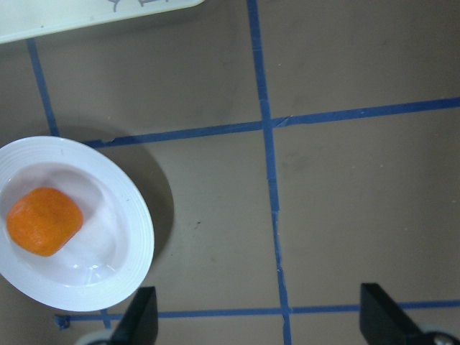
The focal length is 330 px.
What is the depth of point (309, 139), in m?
0.362
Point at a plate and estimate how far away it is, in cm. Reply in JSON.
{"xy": [101, 266], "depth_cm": 42.1}
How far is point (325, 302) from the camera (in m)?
0.418
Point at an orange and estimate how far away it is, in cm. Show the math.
Pixel: (44, 219)
Edges: (20, 198), (65, 242)
Size in pixels = √((65 − 20)² + (242 − 198)²) = 63 px
Actual size ≈ 6.8 cm
Depth = focal length × actual size ÷ size in pixels = 330 × 6.8 ÷ 63 = 35.6 cm
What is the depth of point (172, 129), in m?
0.373
